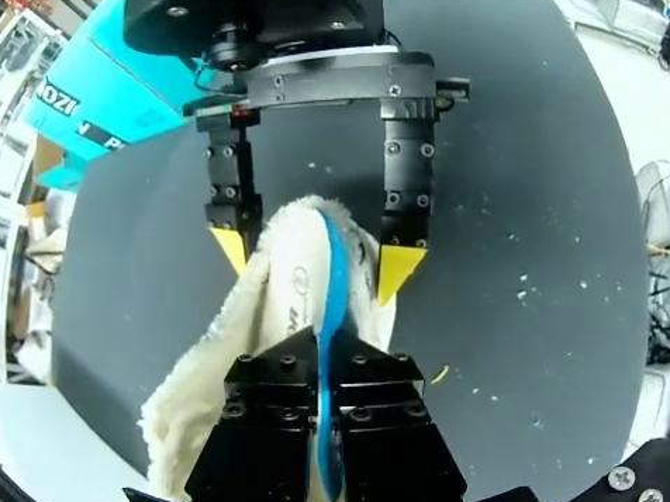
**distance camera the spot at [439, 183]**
17.5 centimetres or so.

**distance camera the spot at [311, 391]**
7.6 centimetres or so.

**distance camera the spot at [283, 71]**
10.4 centimetres or so.

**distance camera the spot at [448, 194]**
17.2 centimetres or so.

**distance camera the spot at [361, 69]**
9.6 centimetres or so.

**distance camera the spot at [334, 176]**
19.9 centimetres or so.

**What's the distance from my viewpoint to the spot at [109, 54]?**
Roughly 15.1 centimetres.

